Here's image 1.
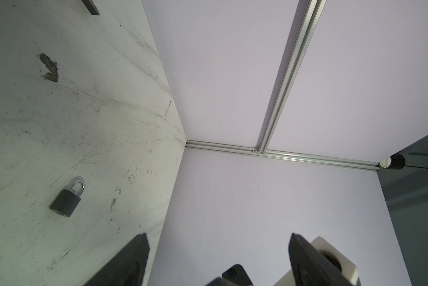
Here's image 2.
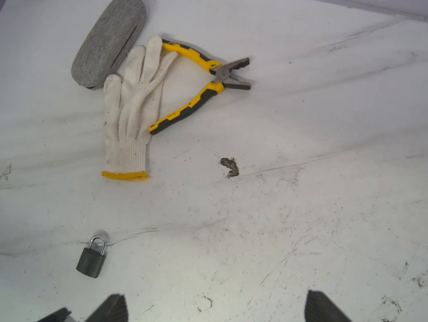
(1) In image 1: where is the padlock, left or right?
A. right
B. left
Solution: B
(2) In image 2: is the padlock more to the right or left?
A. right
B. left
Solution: B
